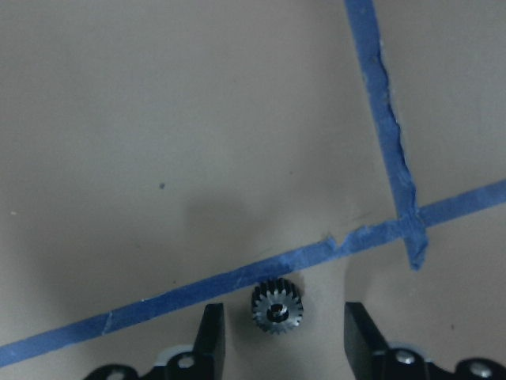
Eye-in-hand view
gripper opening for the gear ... 2.1 cm
